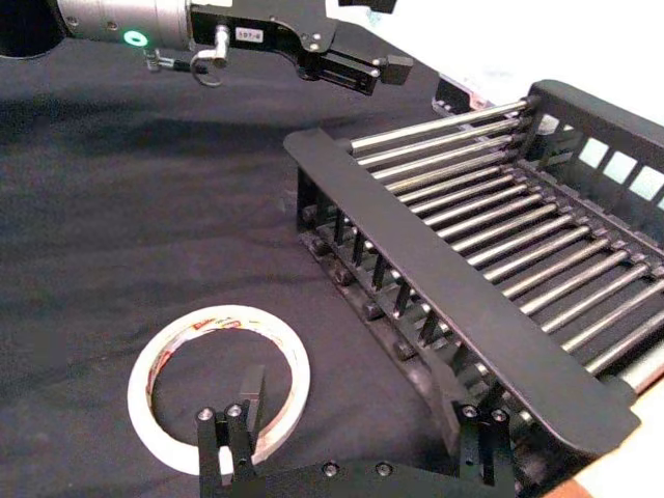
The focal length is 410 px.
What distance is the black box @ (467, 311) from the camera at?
15.7 centimetres
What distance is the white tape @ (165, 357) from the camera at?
22.8 centimetres
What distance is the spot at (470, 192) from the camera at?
34.8 centimetres
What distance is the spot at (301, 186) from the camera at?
28.3 centimetres
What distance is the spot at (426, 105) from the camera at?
51.0 centimetres
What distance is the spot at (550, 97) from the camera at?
33.6 centimetres
